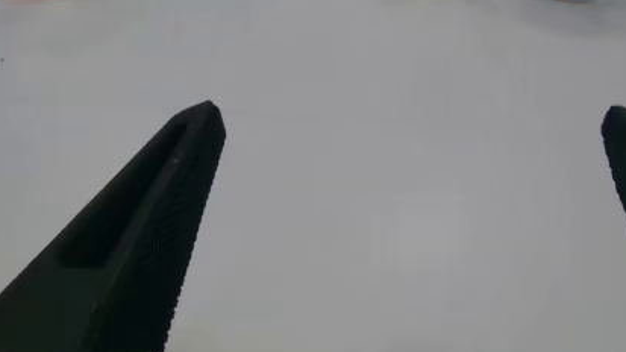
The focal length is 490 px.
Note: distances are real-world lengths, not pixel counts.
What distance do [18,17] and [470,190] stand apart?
0.37 meters

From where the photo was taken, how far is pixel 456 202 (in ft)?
0.93

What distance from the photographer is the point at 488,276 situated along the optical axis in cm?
25.1

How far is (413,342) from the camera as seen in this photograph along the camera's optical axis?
0.23m

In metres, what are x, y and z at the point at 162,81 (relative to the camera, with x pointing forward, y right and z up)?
(0.358, -0.104, 0.067)

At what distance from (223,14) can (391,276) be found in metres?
0.28

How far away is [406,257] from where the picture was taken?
25.9cm

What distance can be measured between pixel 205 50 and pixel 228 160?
11.9cm

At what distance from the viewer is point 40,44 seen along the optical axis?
0.39 meters

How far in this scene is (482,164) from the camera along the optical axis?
304 millimetres

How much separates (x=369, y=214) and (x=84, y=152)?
17.4cm

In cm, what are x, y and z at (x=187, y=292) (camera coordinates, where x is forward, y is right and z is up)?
(24.9, -5.9, -5.5)

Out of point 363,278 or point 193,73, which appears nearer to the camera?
point 363,278

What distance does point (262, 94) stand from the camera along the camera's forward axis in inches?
13.72

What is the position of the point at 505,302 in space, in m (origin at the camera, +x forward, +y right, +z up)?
(0.241, 0.097, -0.064)

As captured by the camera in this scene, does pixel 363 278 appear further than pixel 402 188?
No

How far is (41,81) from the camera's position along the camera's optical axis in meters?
0.36

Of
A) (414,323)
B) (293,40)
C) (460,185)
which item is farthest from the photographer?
(293,40)

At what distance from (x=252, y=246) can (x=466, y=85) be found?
0.661 ft

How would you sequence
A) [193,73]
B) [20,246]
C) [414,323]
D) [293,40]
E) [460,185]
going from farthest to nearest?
[293,40], [193,73], [460,185], [20,246], [414,323]

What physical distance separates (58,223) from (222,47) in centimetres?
17.7

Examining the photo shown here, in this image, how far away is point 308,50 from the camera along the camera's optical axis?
15.17 inches

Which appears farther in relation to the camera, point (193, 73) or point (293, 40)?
point (293, 40)
